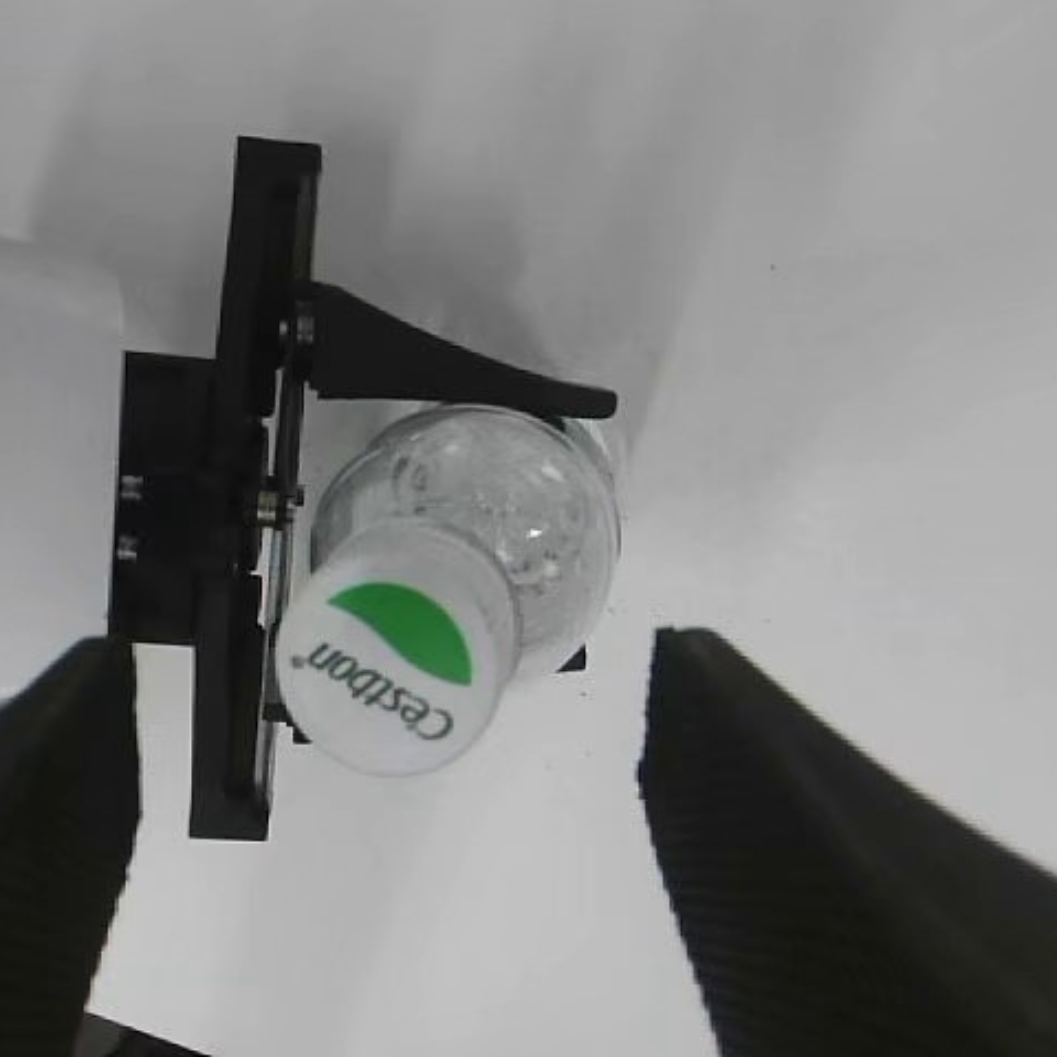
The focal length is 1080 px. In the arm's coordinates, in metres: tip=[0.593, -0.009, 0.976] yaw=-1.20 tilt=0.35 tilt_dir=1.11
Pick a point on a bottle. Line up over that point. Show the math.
Bottle: at (467, 538)
Spot straight below the gripper: (426, 663)
Error right in the picture ≈ 0.003 m
Error up in the picture ≈ 0.014 m
Picture right, in the arm's axes = (cos(yaw), sin(yaw)) = (cos(-1.20), sin(-1.20)) = (0.362, -0.932)
Picture up, in the arm's axes = (-sin(yaw), cos(yaw)) = (0.932, 0.362)
Move = error right × picture right + error up × picture up = 0.003 × (0.362, -0.932) + 0.014 × (0.932, 0.362) = (0.014, 0.002) m
New position = tip + move = (0.593, -0.009) + (0.014, 0.002) = (0.607, -0.007) m
Distance to move = √(0.014² + 0.002²) = 0.014 m
Lined up before the move (within 0.02 m)? 0.014 < 0.02, so yes
